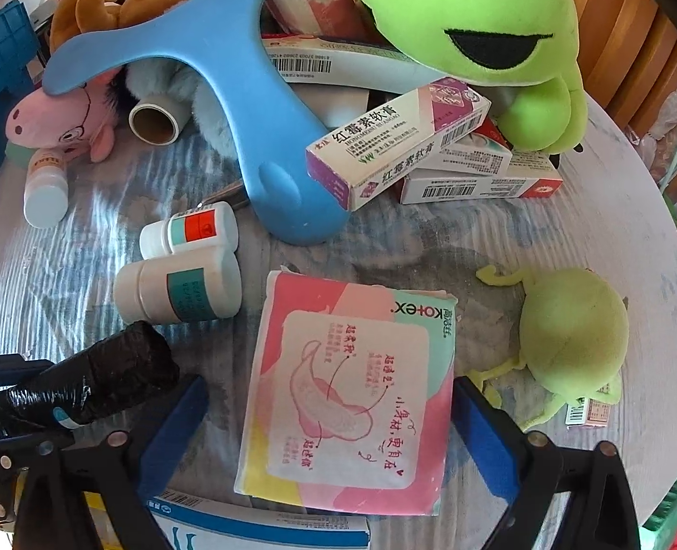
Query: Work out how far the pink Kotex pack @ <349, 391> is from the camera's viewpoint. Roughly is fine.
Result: 0.08 m
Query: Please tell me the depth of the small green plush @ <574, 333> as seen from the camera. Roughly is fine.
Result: 0.10 m
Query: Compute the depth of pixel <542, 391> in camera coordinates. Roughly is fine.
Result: 0.13 m
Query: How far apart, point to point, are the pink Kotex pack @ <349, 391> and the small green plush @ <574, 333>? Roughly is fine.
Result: 0.10 m
